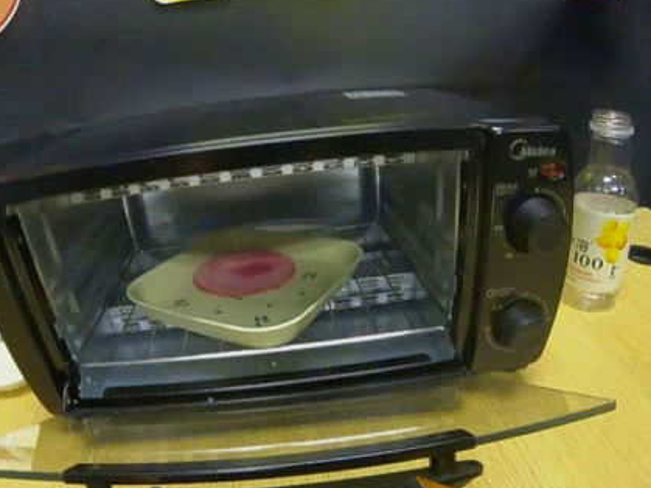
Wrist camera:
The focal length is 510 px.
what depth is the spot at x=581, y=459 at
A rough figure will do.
It's 0.23m away.
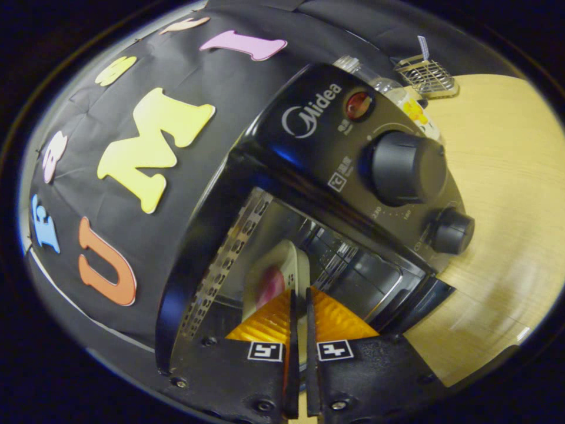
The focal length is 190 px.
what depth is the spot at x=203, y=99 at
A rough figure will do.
It's 0.40m away.
